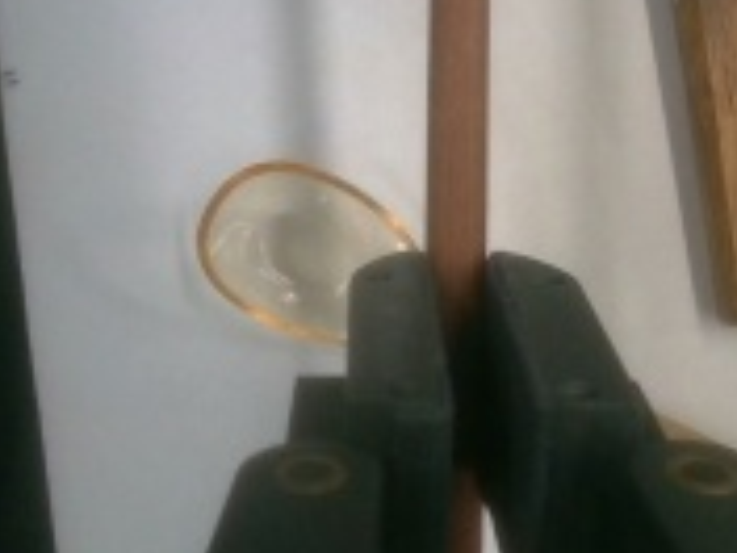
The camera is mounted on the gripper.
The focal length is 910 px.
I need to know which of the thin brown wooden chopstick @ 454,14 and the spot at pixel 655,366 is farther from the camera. the spot at pixel 655,366
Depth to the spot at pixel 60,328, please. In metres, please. 0.158 metres
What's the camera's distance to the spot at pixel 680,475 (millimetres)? 66 millimetres
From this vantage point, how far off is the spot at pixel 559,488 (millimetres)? 68 millimetres
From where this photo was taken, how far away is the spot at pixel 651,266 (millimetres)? 163 millimetres
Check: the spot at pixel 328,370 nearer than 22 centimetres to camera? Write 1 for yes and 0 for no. 1
